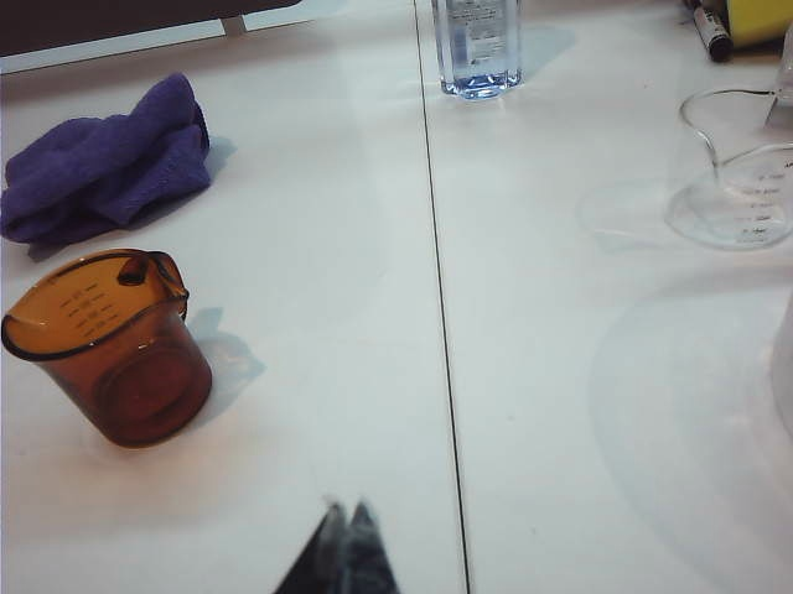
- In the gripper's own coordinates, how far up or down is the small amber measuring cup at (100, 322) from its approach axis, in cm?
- down 5.2cm
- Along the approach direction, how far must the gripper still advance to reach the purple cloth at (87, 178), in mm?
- ~259mm
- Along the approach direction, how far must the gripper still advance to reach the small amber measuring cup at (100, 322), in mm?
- ~132mm
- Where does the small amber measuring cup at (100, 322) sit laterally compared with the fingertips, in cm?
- left 12.1cm
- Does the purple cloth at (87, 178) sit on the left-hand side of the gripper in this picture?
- yes
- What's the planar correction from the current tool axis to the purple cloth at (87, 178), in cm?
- left 18.6cm, then down 3.6cm
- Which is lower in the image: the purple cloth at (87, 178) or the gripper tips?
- the gripper tips
